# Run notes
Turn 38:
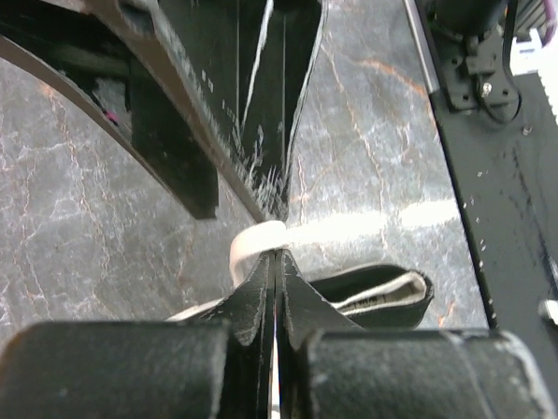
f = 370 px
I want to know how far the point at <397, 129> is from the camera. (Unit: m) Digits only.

0.349

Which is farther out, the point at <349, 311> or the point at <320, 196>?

point at <320, 196>

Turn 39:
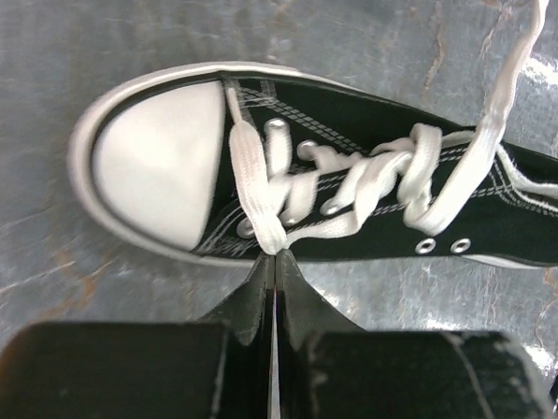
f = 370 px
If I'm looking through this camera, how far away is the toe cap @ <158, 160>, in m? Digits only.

0.138

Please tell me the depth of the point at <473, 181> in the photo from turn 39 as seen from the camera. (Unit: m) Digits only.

0.126

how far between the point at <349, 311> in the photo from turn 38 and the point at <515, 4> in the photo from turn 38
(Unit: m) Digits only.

0.325

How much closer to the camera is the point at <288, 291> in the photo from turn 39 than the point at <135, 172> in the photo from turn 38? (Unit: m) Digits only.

0.233

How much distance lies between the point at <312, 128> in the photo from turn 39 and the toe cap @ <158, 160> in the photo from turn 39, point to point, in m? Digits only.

0.064

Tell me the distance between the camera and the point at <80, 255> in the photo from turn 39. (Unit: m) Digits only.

0.175

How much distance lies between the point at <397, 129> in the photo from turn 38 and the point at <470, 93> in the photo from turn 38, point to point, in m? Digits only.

0.079

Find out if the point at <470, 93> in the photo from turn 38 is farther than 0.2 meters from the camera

Yes.

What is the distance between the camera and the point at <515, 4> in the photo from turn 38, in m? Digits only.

0.339

